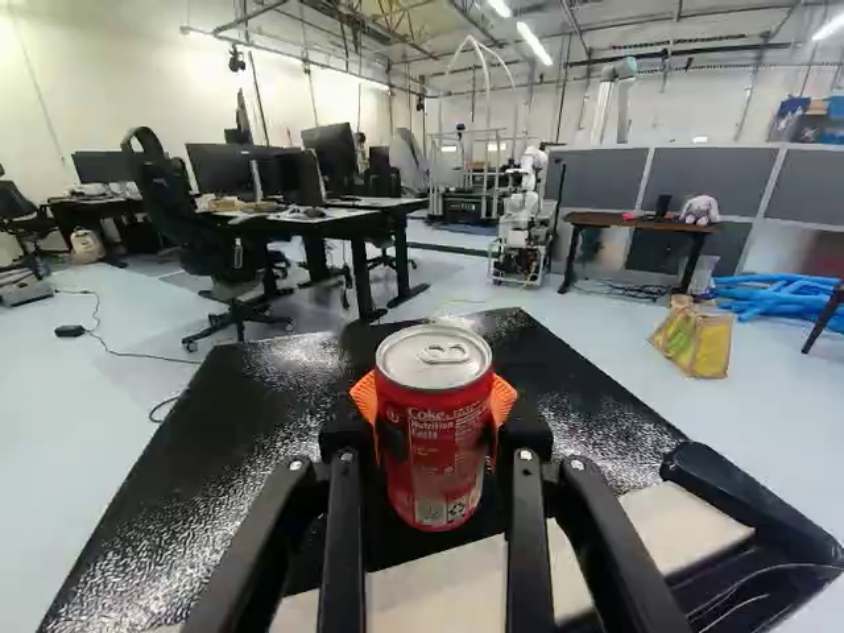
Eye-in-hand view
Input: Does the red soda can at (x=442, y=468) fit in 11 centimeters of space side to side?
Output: yes
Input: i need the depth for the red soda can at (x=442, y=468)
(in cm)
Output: Approximately 15.3 centimeters.
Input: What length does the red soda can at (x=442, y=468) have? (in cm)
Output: I'd put the red soda can at (x=442, y=468) at 11.5 centimeters.
